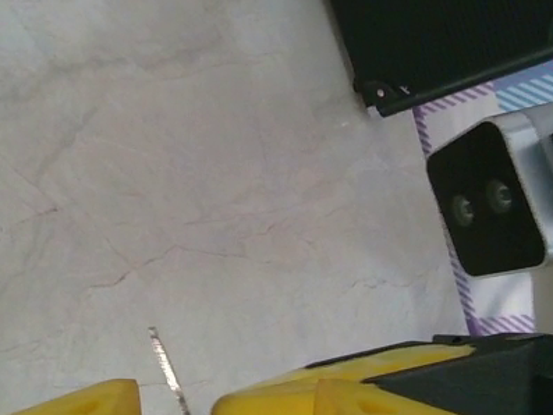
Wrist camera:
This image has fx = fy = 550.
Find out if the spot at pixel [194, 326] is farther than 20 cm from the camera Yes.
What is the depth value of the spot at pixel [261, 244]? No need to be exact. Close to 40 cm.
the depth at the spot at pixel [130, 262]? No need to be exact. Depth: 31 cm.
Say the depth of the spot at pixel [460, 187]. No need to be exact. Roughly 17 cm from the viewpoint.
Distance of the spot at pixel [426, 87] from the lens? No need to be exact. Close to 51 cm.
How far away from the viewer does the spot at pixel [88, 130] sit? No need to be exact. I'd say 30 cm.
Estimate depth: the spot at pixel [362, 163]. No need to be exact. The spot at pixel [362, 163] sits about 54 cm away.
